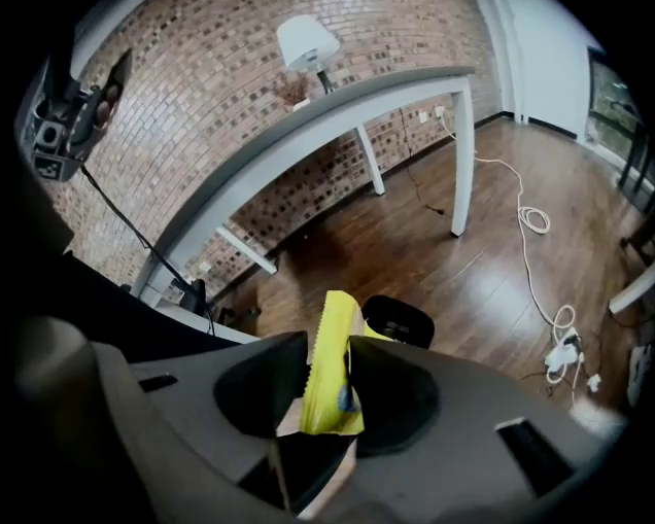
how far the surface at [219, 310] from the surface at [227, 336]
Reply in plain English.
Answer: The direct distance between the surface at [219, 310] and the surface at [227, 336] works out to 116.8 cm.
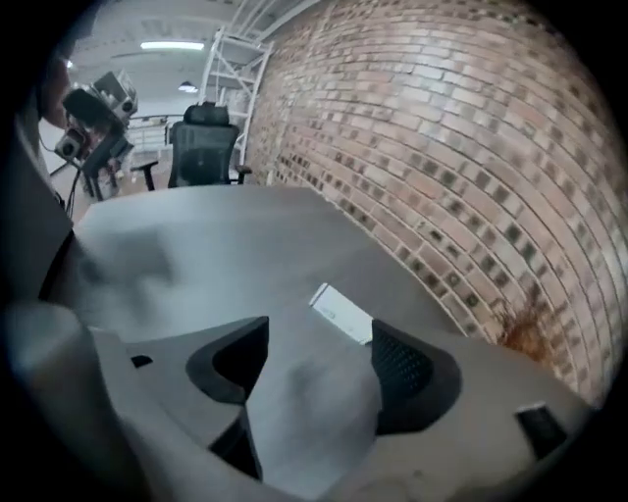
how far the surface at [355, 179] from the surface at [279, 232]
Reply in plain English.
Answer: The direct distance between the surface at [355, 179] and the surface at [279, 232] works out to 46.8 cm.
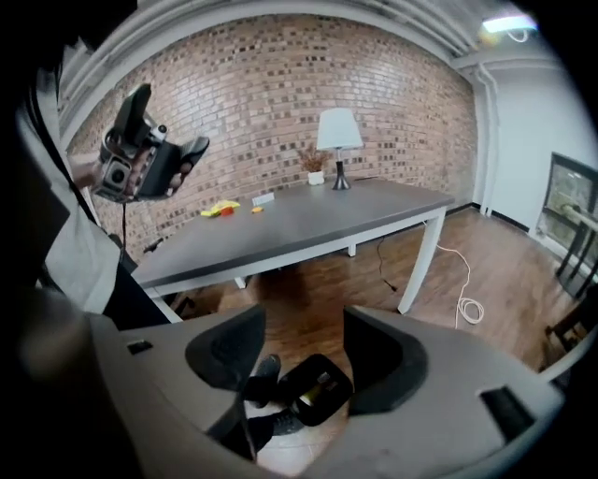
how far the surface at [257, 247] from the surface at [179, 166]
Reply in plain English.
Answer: The direct distance between the surface at [257, 247] and the surface at [179, 166] works out to 20.6 cm.
